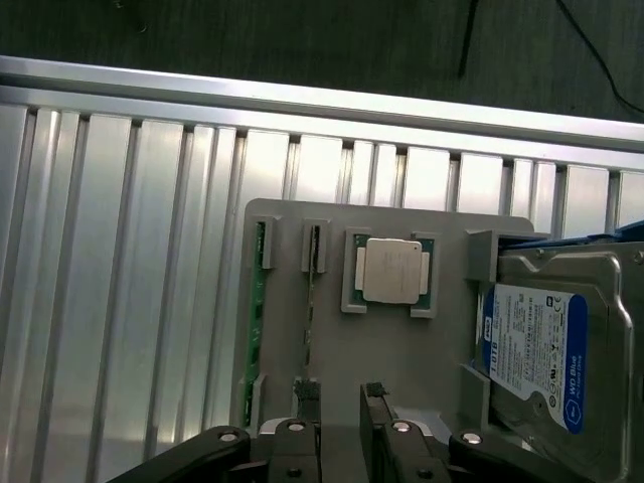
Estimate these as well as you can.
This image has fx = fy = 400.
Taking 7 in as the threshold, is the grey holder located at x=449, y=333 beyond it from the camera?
yes
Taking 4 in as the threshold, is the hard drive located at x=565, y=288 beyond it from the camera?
yes
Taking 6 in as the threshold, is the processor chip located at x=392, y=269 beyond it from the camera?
yes
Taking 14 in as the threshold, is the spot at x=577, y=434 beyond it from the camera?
no
